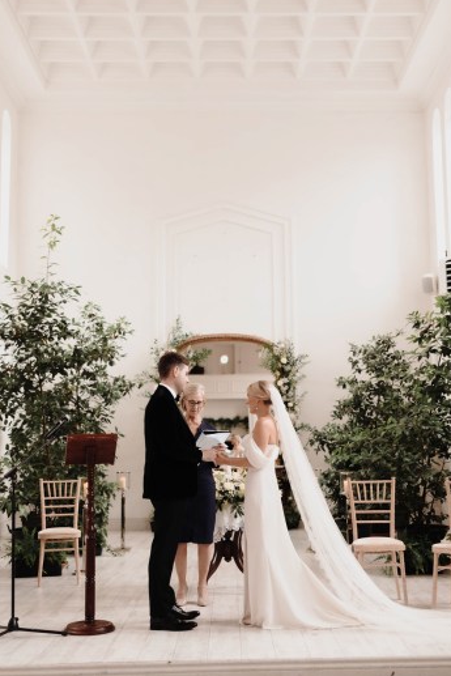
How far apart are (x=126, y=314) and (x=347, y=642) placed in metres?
8.75

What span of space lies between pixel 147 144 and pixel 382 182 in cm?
392

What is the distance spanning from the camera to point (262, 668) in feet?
16.6

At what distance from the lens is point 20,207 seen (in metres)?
13.8

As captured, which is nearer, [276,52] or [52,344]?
[52,344]

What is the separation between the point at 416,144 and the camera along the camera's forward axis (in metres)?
14.0

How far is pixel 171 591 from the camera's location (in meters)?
6.22

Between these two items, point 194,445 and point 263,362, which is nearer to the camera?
point 194,445

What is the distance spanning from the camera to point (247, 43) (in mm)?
12481

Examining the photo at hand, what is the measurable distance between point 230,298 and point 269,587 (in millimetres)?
8046

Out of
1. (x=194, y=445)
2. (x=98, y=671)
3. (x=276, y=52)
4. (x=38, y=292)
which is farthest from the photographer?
(x=276, y=52)

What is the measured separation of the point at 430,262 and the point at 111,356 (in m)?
6.20

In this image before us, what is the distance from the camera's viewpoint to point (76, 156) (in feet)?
45.6

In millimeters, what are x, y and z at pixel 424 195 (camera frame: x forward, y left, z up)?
(13866, -3261, 2338)

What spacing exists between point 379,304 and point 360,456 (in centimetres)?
492

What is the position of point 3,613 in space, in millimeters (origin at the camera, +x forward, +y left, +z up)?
(6843, 1780, -2210)

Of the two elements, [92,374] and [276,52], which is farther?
[276,52]

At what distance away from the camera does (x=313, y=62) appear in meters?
13.2

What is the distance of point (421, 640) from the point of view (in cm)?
559

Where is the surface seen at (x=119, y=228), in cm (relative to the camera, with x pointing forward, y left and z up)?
(1379, 172, 178)

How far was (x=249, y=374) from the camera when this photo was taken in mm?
13397

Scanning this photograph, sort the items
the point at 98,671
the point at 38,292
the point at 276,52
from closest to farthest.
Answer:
the point at 98,671 < the point at 38,292 < the point at 276,52

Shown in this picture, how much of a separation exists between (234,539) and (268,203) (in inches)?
288
